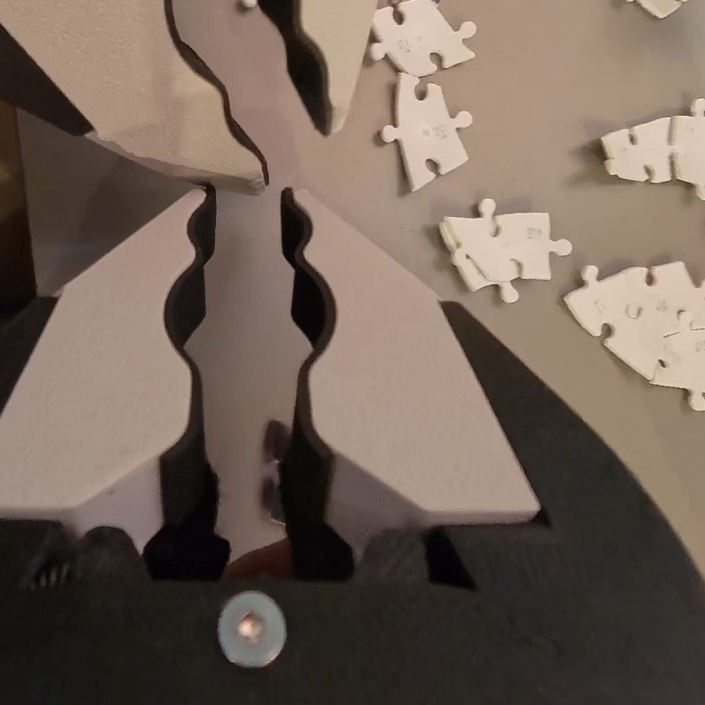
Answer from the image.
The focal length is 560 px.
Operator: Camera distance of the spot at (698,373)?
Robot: about 23.4 centimetres
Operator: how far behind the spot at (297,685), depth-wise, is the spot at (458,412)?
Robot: about 3.0 centimetres
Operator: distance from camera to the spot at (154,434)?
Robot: about 7.1 centimetres
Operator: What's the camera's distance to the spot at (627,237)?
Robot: about 22.4 centimetres
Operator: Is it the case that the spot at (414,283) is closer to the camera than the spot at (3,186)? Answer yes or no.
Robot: yes
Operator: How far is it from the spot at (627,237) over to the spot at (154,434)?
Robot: about 20.5 centimetres
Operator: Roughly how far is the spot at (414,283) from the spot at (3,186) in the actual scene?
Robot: about 14.4 centimetres
